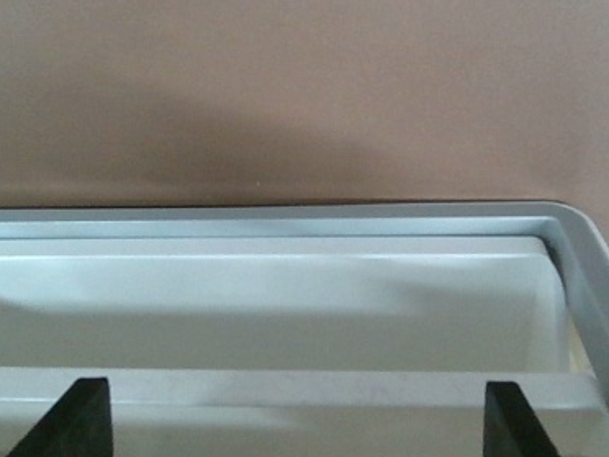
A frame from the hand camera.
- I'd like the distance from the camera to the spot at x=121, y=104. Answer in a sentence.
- Its depth is about 9.3 inches.
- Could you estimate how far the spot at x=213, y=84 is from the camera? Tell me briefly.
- 9.0 inches.
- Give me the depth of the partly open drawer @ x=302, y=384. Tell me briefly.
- Estimated at 7.1 inches.
